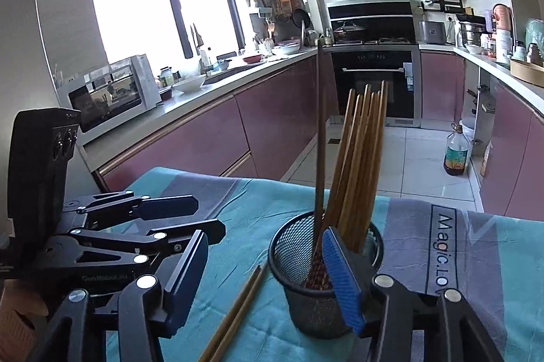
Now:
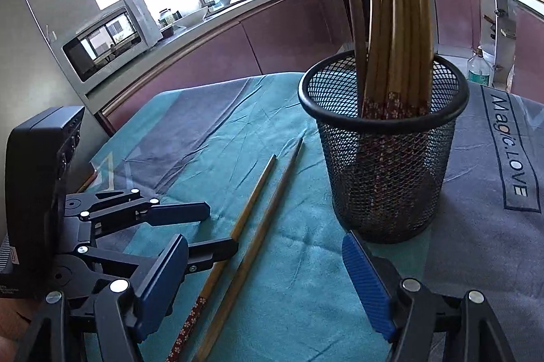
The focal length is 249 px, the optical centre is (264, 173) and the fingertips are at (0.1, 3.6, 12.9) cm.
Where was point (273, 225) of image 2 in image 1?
[245, 318]
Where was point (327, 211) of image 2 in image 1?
[284, 312]
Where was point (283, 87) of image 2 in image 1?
[264, 195]
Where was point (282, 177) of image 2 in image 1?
[255, 283]
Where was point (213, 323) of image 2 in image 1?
out of view
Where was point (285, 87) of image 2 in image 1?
[265, 196]
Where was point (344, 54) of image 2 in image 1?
[307, 214]
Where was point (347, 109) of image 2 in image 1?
[303, 250]
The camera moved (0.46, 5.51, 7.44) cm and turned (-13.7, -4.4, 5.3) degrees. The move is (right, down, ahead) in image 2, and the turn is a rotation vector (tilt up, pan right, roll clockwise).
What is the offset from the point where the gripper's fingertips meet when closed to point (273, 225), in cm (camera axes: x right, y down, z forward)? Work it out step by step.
Same point in image 1: (245, 318)
Lens distortion: too large to triangulate
Estimated depth ≈ 18.4 cm
Right of the camera = (x - centre x) × depth / focal length = (273 - 264) × 18.4 / 249 = 0.7 cm
Down from the camera = (y - centre y) × depth / focal length = (225 - 173) × 18.4 / 249 = 3.8 cm
From the fingertips = (right, down, depth) - fingertips = (0.7, 3.8, 18.4) - (0.1, 3.6, 12.9) = (0.6, 0.2, 5.5) cm
If I closed now, would that point be between the fingertips? no
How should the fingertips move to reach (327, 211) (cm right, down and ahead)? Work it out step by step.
Same point in image 1: (284, 312)
Lens distortion: too large to triangulate
Estimated depth ≈ 17.6 cm
Right of the camera ≈ 4.6 cm
Down from the camera ≈ 2.8 cm
From the fingertips = (right, down, depth) - fingertips = (4.6, 2.8, 17.6) - (0.1, 3.6, 12.9) = (4.5, -0.8, 4.7) cm
If I closed now, would that point be between the fingertips? no
